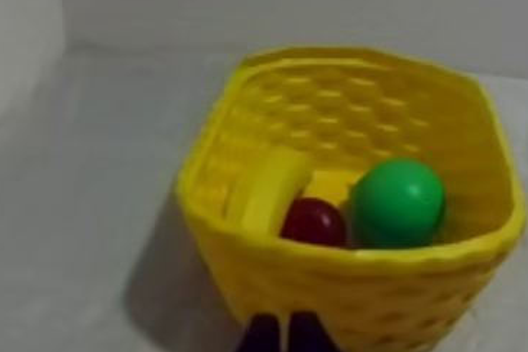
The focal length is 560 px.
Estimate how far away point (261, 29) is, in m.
0.68
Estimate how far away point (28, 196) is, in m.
0.47
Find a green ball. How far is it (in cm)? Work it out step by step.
Position in the image: (397, 204)
Edge pixels: (349, 204), (444, 204)
Span in pixels = 444 - 349 = 95 px
Real span ≈ 6.7 cm
Distance = focal length × real span / span in pixels = 560 × 6.7 / 95 = 39.5 cm
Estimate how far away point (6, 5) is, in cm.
56.7
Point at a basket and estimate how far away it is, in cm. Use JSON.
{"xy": [359, 106], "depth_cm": 44.7}
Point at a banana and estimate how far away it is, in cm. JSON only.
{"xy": [272, 181], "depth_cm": 38.3}
